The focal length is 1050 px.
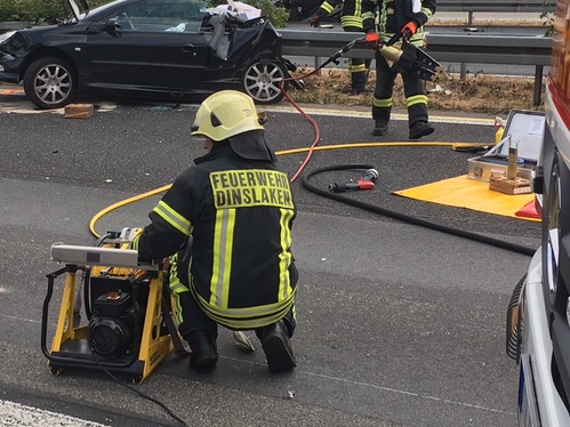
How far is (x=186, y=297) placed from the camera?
466cm

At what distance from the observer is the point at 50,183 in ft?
28.9

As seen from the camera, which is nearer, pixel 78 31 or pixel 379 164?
pixel 379 164

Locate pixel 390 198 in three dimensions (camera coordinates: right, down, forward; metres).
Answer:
(0.79, -0.12, 8.19)

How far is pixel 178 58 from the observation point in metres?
12.5

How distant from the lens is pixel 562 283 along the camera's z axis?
2.60 metres

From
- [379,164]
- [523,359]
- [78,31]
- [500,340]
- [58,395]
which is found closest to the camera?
[523,359]

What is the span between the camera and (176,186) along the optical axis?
4.47 m

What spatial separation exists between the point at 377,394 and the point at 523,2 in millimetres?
26031

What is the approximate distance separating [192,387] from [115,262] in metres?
0.64

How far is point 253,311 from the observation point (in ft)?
14.9

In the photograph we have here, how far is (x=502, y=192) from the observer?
26.9 ft

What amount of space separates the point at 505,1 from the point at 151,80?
19.2 metres

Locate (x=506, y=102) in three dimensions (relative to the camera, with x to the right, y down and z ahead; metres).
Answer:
(2.57, -1.31, 12.76)

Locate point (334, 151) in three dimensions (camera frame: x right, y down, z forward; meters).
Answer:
(0.45, -0.58, 9.93)

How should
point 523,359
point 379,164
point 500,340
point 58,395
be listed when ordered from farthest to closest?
point 379,164 > point 500,340 > point 58,395 > point 523,359

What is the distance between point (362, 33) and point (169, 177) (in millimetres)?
4894

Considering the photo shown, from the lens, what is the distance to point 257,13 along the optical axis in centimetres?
1254

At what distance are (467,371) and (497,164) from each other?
396 cm

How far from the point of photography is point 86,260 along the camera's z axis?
14.9 feet

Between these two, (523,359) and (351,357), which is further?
(351,357)

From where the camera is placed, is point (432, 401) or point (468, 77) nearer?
point (432, 401)

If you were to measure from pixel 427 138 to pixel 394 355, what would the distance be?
5607mm
